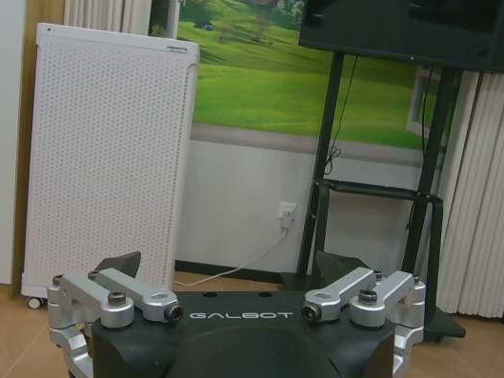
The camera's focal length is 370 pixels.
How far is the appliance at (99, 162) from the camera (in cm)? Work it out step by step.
True span ≈ 55.1 cm
Opposite edges: (31, 159), (185, 168)
Span in the image = √((185 − 31)² + (168 − 159)²) = 154 px
Distance = focal length × true span / span in the image = 370 × 55.1 / 154 = 132.4 cm
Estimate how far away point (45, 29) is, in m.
1.256
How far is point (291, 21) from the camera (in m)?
1.743
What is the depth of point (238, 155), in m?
1.843
